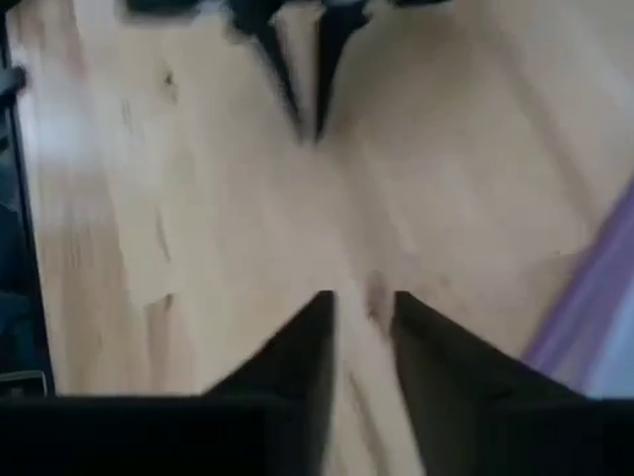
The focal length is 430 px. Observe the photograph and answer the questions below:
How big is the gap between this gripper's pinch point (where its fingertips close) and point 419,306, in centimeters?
2.1

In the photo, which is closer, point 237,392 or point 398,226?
point 237,392

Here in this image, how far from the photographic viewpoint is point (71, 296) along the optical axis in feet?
1.19

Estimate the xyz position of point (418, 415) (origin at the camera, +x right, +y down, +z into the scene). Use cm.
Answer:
(2.0, 3.6, 8.5)

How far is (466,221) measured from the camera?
0.24 metres

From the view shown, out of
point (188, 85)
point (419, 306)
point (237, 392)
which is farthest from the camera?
point (188, 85)

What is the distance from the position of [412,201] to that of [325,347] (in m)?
0.20

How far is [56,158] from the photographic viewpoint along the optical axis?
1.311 ft

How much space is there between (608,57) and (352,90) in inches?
5.84

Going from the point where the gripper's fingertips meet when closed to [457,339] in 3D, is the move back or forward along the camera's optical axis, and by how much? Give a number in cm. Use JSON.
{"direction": "back", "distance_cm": 3.3}

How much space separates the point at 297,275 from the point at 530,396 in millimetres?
228

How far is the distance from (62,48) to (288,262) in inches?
13.32

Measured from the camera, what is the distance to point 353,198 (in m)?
0.28

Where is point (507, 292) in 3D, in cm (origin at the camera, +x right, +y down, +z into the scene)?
(10.4, 3.0, 23.0)

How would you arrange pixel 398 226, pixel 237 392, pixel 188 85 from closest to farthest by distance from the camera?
pixel 237 392, pixel 398 226, pixel 188 85

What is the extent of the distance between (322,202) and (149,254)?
148 millimetres

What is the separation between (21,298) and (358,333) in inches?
12.44

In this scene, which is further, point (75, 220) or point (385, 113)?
point (75, 220)

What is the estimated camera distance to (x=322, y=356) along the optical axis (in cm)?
7.1

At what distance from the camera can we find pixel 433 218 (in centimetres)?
25.3

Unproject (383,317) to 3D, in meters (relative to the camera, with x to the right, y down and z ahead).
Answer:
(0.040, 0.048, 0.255)

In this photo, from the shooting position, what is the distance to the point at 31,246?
0.39 m

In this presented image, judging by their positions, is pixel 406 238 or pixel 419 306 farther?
pixel 406 238

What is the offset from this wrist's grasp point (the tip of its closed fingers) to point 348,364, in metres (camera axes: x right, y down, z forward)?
(0.006, 0.058, 0.150)

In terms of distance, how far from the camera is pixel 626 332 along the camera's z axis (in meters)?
0.20

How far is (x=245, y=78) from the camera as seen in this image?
32.7cm

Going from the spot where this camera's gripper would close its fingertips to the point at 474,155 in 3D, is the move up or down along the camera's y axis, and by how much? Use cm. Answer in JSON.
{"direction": "up", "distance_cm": 6.7}
